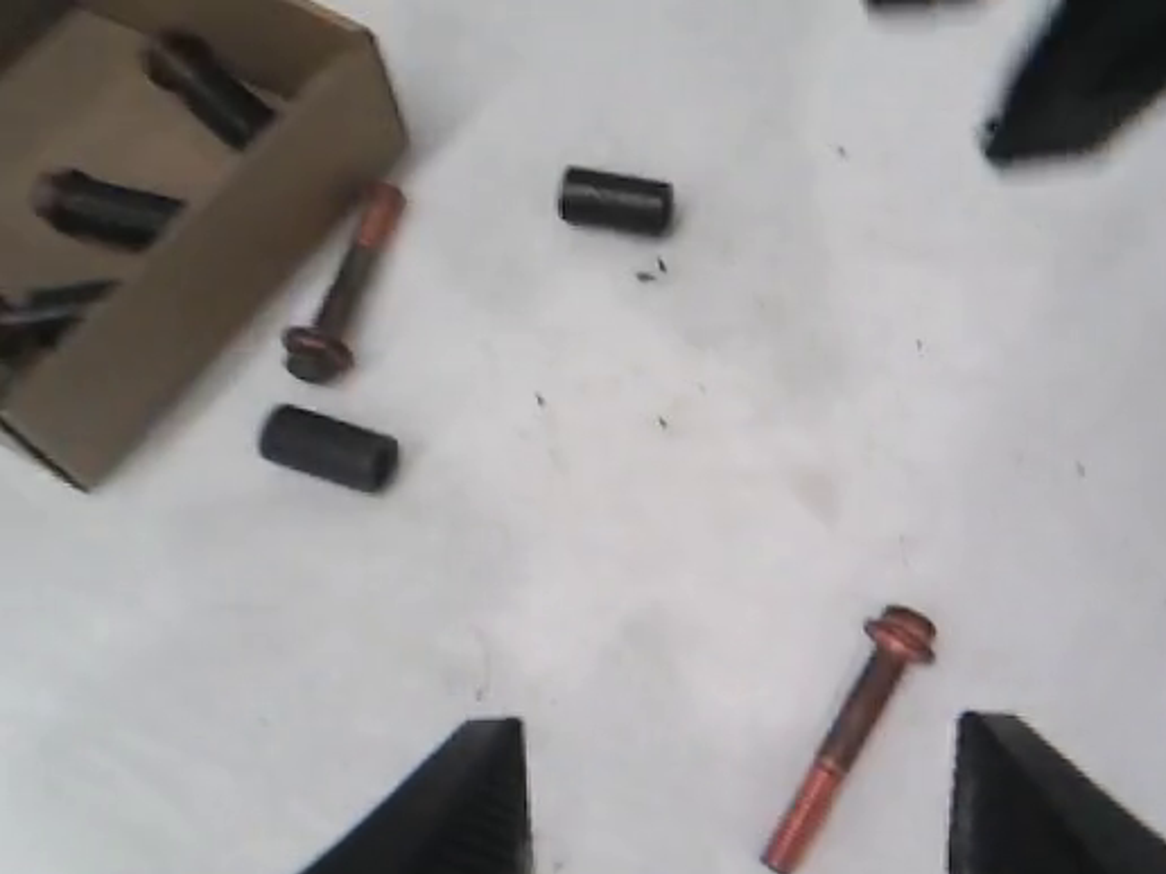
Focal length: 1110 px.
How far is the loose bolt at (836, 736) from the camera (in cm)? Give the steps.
Actual size ≈ 7.2 cm
Endpoints: (761, 853), (918, 613)
Apparent size = √((918 - 761)² + (853 - 613)²) = 287 px
Depth = focal length × actual size / apparent size = 1110 × 7.2 / 287 = 27.8 cm
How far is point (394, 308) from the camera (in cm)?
34.6
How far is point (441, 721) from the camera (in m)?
0.288
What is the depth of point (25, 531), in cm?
31.2
